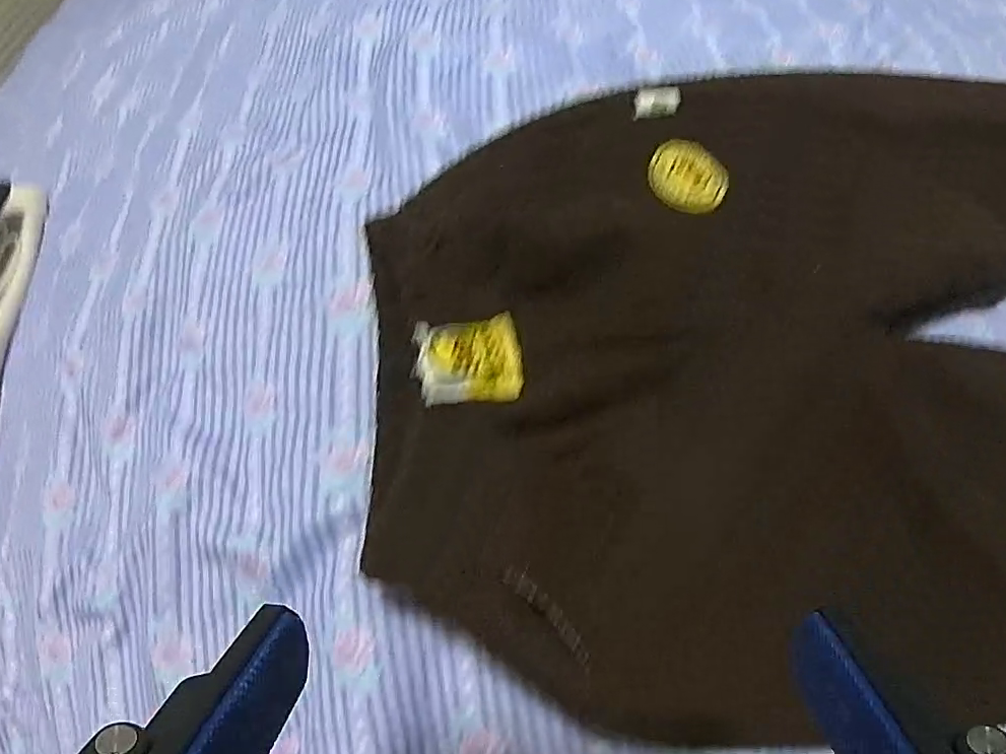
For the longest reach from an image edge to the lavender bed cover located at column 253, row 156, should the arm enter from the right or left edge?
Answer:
Right.
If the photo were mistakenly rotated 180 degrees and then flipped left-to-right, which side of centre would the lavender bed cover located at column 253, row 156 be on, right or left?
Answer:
Left.
